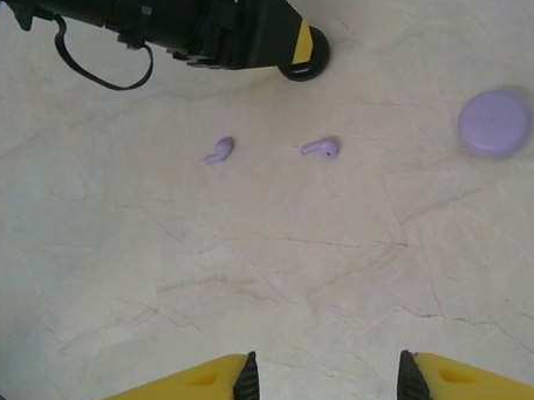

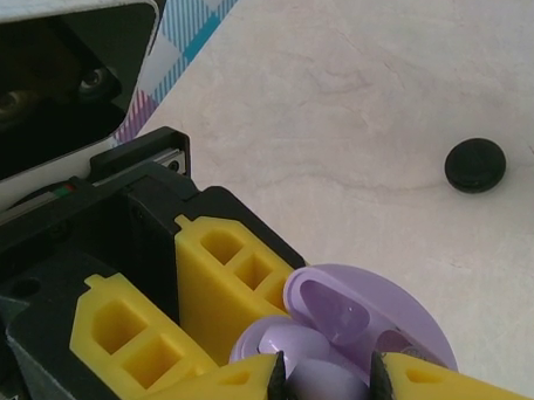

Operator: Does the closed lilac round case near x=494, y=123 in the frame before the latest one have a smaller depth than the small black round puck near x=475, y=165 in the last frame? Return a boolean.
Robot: True
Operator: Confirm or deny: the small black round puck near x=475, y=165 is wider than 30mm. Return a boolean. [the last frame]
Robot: True
